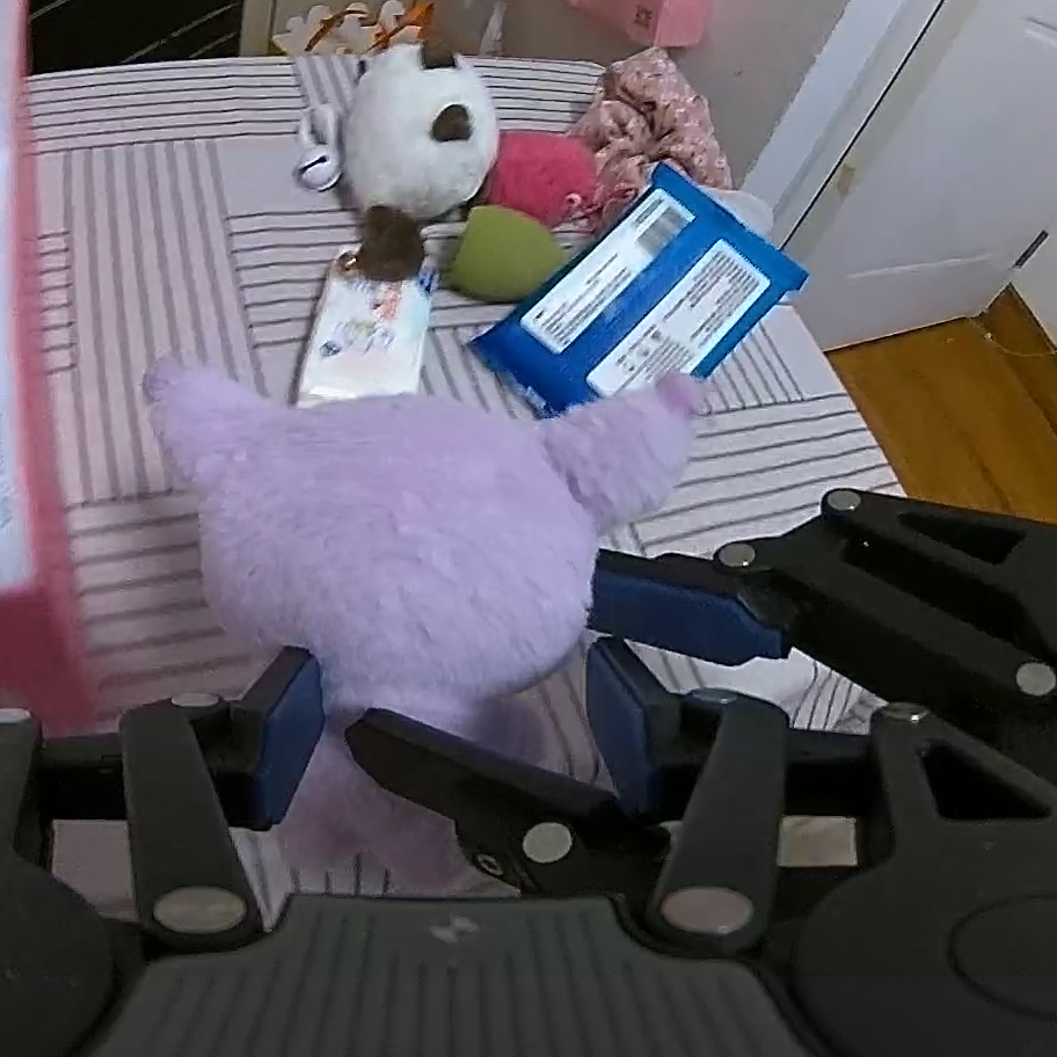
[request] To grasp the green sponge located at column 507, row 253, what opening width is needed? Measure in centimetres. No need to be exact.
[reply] 4cm, roughly.
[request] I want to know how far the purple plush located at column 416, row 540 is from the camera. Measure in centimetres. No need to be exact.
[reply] Looks like 15cm.
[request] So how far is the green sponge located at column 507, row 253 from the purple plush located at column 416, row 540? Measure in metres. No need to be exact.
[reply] About 0.23m.
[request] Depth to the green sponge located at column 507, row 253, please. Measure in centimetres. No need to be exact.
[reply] About 36cm.
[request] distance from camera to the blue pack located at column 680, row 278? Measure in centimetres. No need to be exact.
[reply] It's roughly 36cm from the lens.
